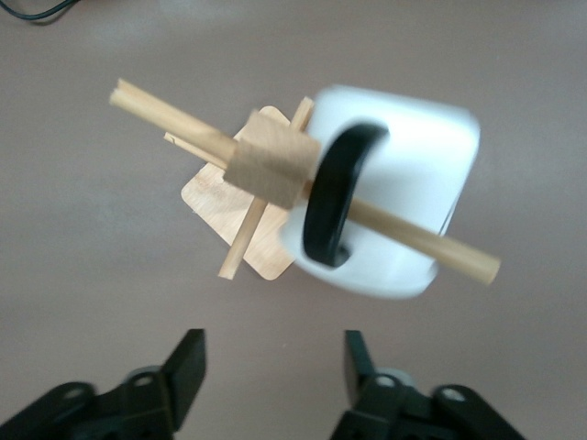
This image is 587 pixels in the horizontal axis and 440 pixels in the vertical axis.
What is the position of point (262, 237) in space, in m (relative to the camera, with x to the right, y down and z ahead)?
(-0.042, 0.018, 0.446)

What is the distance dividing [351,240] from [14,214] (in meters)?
0.46

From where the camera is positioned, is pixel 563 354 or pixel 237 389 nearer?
pixel 237 389

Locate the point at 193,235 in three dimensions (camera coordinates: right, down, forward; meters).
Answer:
(-0.129, 0.014, 0.448)

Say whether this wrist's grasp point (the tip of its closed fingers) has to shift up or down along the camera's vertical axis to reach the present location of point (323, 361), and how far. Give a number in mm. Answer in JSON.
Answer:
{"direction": "down", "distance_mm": 121}

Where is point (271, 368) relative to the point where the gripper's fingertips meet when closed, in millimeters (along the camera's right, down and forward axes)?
(-22, 127, 301)

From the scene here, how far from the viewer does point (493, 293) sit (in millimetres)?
484

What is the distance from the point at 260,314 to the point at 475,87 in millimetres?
411

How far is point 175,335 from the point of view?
45.4 cm

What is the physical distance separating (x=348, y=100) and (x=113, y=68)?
35.7 cm

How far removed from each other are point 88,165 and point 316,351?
37.3cm

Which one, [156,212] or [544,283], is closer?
[156,212]

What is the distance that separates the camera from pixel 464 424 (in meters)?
0.09

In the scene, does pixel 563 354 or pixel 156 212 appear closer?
pixel 156 212

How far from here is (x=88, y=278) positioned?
441mm

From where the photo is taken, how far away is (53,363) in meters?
0.44

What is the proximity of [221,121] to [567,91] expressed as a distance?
46.2cm

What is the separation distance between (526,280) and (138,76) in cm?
57.6

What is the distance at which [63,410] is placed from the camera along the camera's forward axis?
0.10 m

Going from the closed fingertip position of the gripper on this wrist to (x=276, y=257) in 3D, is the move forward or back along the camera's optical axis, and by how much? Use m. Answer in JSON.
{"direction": "forward", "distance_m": 0.285}

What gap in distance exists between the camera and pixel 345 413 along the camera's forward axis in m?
0.09

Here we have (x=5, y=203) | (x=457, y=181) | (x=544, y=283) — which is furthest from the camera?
(x=544, y=283)

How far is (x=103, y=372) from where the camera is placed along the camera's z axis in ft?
1.47

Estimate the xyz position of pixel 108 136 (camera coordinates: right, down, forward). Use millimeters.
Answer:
(-230, -108, 433)

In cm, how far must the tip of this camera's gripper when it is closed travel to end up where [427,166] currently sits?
11.5

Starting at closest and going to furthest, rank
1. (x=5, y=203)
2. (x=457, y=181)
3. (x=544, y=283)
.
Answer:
(x=457, y=181) → (x=5, y=203) → (x=544, y=283)

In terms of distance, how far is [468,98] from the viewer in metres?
0.47
